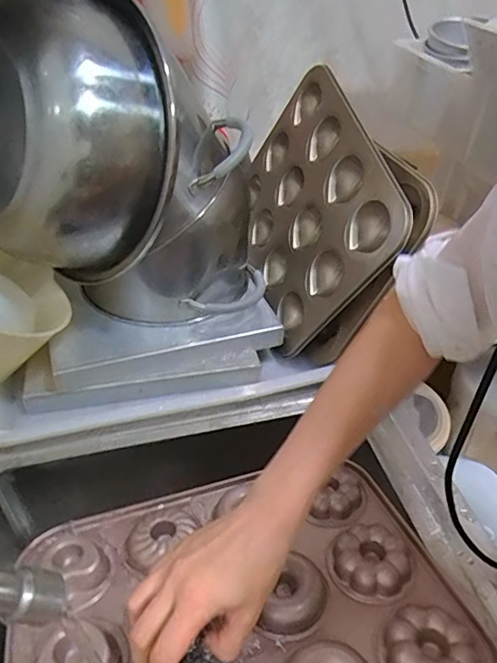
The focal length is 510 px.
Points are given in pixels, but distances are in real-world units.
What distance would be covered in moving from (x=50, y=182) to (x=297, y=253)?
313mm

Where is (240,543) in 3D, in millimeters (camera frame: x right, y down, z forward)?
(-6, 146, 350)

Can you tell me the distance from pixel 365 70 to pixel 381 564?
997 millimetres

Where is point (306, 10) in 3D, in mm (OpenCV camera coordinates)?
(115, -634, 1002)

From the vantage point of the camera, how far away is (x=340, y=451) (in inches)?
15.15

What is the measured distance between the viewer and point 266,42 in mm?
1010

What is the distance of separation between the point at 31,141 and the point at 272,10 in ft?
2.443

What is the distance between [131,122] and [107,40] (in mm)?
83

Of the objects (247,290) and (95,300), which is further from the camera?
(247,290)

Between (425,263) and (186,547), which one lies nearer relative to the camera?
(186,547)

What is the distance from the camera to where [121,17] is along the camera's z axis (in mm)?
501

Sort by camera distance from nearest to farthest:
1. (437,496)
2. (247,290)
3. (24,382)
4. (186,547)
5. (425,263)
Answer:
(186,547)
(425,263)
(437,496)
(24,382)
(247,290)

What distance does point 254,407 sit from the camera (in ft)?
2.008

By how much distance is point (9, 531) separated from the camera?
0.598m

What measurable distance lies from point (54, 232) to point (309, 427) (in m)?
0.325

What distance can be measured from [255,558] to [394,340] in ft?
0.643

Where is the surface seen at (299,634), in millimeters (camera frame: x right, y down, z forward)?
(40, 239, 400)

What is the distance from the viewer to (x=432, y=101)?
2.977 ft

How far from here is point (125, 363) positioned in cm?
59.6

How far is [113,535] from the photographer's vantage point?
0.487 meters

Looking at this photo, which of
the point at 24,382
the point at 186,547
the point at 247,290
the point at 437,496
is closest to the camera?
the point at 186,547

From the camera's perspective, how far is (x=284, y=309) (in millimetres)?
688

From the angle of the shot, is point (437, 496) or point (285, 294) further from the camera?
point (285, 294)
